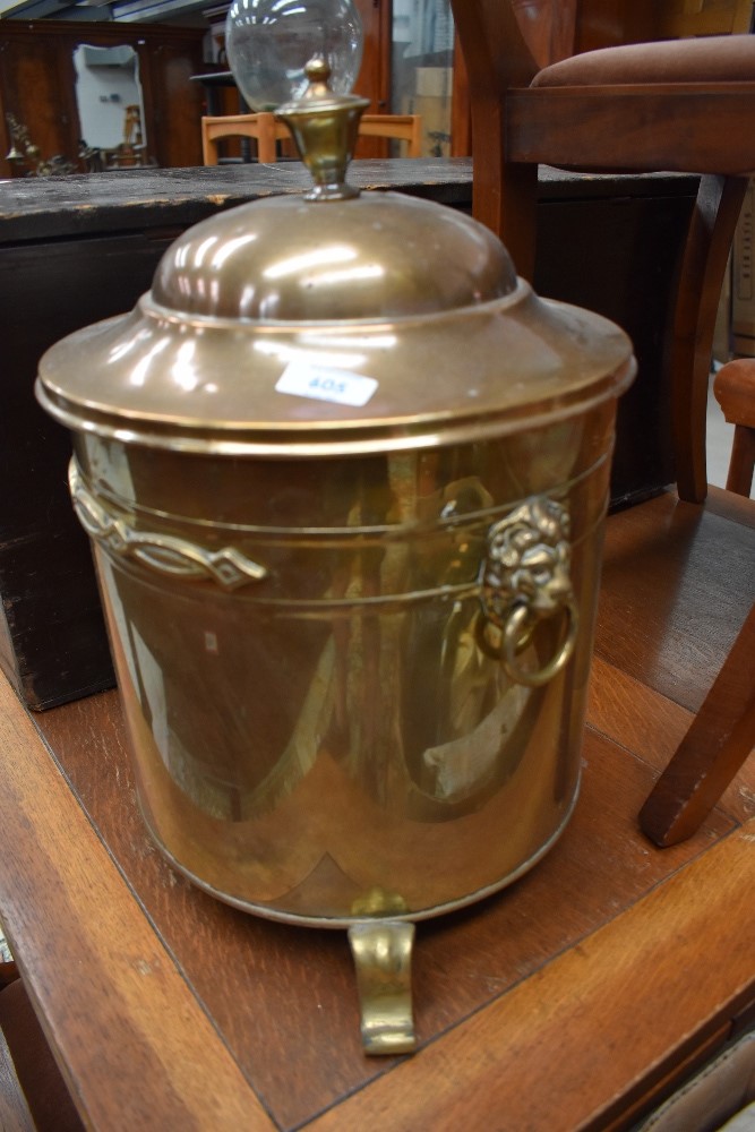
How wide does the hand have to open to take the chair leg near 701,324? About 0.044 m.
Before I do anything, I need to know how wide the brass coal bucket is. Probably around 0.280 m.
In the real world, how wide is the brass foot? Something like 0.032 m.
